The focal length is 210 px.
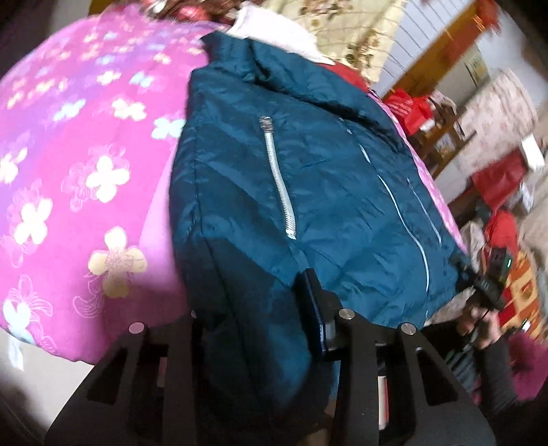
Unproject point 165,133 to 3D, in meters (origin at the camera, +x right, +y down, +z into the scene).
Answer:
(-0.098, -0.085, 0.165)

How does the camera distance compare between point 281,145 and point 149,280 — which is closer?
point 149,280

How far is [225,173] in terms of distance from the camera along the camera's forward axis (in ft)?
0.469

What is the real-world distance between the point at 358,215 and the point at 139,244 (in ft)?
0.597

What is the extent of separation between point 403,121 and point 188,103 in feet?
4.712

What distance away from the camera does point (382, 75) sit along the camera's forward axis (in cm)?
108.9

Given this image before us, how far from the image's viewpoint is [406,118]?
106.5cm

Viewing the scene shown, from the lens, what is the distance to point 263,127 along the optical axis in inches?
8.03

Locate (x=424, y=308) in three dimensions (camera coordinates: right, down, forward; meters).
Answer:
(0.171, 0.093, 0.175)

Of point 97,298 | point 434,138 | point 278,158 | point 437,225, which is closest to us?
point 97,298

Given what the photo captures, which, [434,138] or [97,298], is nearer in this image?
[97,298]

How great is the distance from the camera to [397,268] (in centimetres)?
16.9

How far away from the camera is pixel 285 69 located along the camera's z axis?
26.6cm

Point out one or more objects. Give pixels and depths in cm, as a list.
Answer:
- teal jacket (308, 178): 19.1 cm

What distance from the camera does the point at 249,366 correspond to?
0.232 ft

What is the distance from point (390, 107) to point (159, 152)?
62.05 inches

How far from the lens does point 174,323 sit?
0.074 metres

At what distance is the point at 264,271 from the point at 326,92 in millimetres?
327
